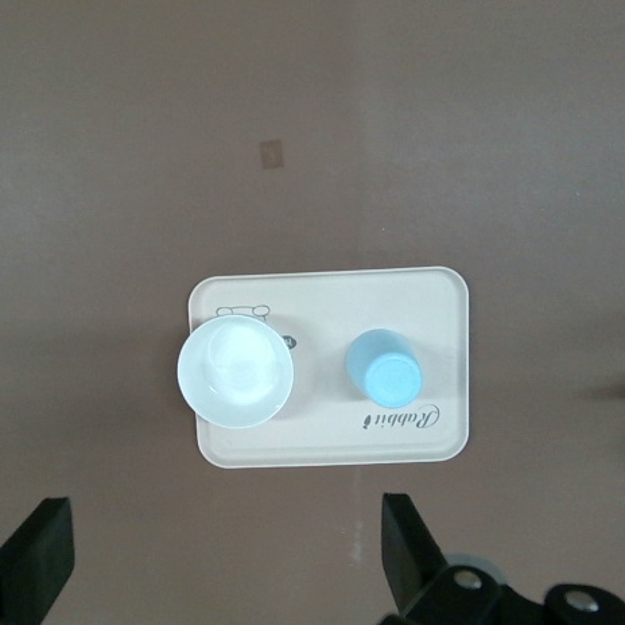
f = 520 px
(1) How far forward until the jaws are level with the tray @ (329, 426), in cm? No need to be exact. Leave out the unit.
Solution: 42
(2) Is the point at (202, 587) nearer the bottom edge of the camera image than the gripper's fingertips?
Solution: yes
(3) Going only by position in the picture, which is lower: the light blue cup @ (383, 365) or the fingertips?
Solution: the fingertips
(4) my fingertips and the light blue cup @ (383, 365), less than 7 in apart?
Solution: no
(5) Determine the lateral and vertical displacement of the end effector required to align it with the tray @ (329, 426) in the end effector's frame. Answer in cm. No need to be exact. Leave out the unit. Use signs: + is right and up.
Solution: (+9, -11)
